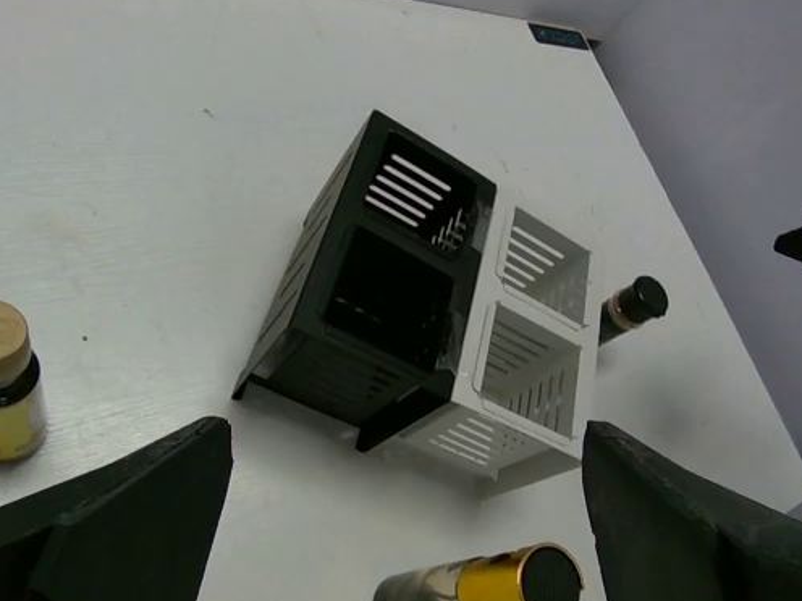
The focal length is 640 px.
Question: Tell me which way, left or right, the TCP should go for the gold label at (8,433). Use a full sentence.
Answer: For alignment with the gold label at (8,433), the direction of travel is left.

Question: How far in the gripper's pointing direction does the gold label at (8,433) lie beyond the fingertips? Use a full sentence.
Answer: Ignoring sideways offset, the gold label at (8,433) is ahead of the fingertips along the tool axis by 93 mm.

